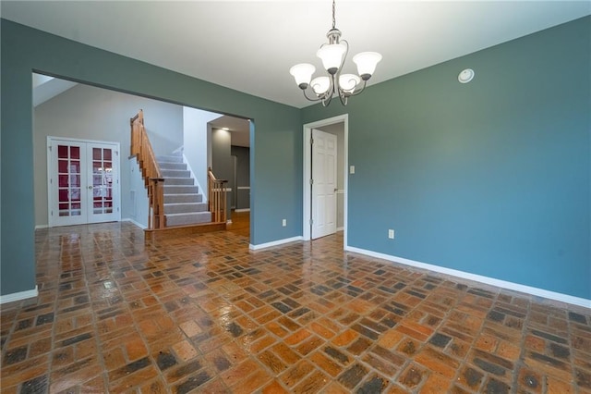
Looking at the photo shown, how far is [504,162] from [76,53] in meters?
4.47

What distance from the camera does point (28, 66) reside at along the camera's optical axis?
223cm

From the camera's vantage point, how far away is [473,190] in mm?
2734

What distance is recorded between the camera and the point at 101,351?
1.57 meters

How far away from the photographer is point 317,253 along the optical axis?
3773 millimetres

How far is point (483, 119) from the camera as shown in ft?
8.66

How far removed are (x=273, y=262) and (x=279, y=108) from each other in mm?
2611

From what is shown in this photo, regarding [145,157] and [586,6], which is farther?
[145,157]

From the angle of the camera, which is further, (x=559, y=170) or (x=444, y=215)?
(x=444, y=215)

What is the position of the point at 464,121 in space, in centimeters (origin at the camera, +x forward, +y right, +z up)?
(277, 190, 85)

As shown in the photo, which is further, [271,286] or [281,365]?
[271,286]

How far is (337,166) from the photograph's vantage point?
213 inches

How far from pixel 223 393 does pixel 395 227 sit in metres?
2.79

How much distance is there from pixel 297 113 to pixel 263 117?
81 centimetres

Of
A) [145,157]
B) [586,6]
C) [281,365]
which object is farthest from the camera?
[145,157]

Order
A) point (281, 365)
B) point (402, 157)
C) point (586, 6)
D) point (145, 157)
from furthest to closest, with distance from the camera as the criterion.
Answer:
point (145, 157)
point (402, 157)
point (586, 6)
point (281, 365)

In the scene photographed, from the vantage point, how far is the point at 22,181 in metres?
2.22

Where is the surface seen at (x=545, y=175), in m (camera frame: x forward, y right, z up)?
(2.32, 2.35, 0.20)

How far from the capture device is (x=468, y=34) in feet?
7.70

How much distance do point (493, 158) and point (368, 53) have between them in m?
1.88

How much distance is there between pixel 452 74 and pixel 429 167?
108cm

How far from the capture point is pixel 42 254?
11.8ft

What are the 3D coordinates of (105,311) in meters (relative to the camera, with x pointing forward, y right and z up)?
(2.07, -1.60, -0.96)
